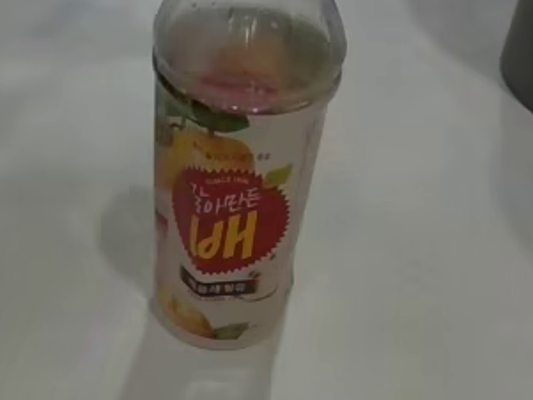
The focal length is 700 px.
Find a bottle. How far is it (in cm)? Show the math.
Location: (239, 96)
Endpoints: (156, 86), (337, 87)
Span in pixels = sqrt((337 - 156)**2 + (87 - 86)**2) = 181 px
Real span ~ 6.2 cm
Distance = focal length * real span / span in pixels = 700 * 6.2 / 181 = 24.0 cm
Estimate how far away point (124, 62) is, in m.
0.47
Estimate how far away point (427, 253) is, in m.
0.39
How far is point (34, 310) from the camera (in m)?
0.34
